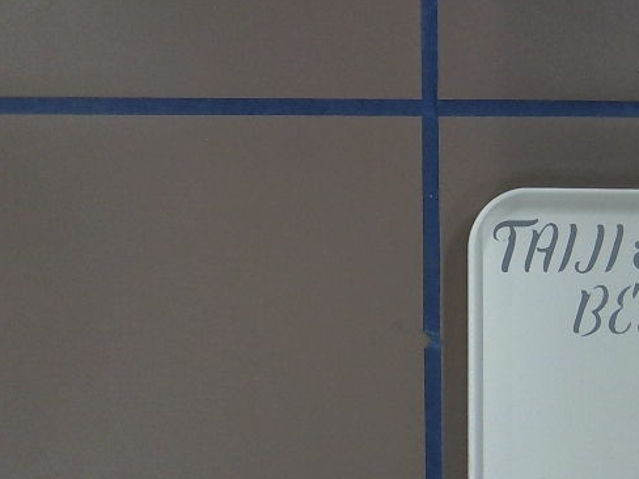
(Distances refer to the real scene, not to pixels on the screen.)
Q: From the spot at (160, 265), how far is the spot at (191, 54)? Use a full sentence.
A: A string stretched from the spot at (160, 265) to the spot at (191, 54) would measure 12.4 cm.
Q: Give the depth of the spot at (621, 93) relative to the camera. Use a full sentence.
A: The range from the camera to the spot at (621, 93) is 36.2 cm.
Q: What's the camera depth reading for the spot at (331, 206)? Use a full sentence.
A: From the viewpoint of this photo, the spot at (331, 206) is 35.7 cm away.
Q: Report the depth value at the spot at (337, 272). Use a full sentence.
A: From the lens, the spot at (337, 272) is about 35.5 cm away.
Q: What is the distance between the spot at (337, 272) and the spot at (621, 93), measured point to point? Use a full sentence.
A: From the spot at (337, 272) to the spot at (621, 93) it is 20.1 cm.
